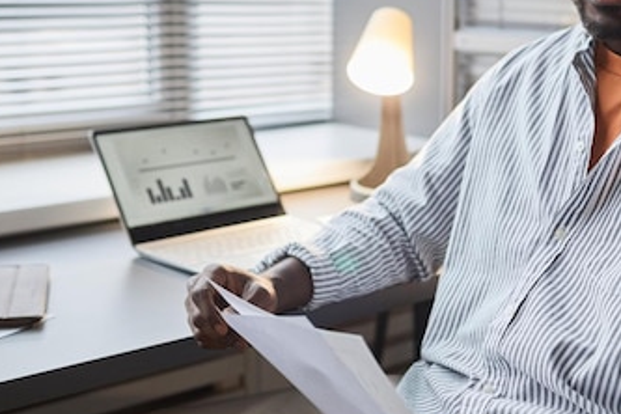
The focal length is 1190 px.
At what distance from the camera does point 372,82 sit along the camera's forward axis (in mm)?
2120

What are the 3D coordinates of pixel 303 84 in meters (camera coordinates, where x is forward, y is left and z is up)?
(2.86, 0.02, 0.29)

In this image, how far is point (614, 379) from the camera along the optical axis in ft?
4.32

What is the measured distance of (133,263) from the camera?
5.99 feet

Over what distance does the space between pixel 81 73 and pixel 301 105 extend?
60cm

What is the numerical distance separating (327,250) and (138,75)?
1075 mm

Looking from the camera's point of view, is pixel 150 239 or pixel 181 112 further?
pixel 181 112

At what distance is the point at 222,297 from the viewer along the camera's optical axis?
4.79 feet

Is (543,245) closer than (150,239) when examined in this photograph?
Yes

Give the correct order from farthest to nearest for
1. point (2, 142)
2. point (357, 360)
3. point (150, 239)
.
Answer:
point (2, 142) > point (150, 239) > point (357, 360)

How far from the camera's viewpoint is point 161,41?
2.60m

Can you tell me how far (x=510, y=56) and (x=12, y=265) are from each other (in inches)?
30.7

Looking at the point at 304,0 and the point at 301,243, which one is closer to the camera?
the point at 301,243

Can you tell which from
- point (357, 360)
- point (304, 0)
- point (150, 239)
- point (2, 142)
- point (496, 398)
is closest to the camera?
point (357, 360)

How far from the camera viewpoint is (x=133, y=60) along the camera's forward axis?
8.39 ft

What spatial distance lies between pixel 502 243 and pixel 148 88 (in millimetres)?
1287

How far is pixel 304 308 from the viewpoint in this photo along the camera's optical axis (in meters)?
1.61

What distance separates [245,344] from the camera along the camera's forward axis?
1.50 m

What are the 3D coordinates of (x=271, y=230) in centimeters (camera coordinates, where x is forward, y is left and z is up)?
(198, 6, -4)

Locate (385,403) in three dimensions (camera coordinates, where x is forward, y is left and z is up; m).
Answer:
(1.18, -0.07, -0.19)

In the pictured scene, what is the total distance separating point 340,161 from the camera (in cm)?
235

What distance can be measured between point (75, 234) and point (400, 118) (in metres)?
0.61

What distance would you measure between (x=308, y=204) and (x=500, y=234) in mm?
733
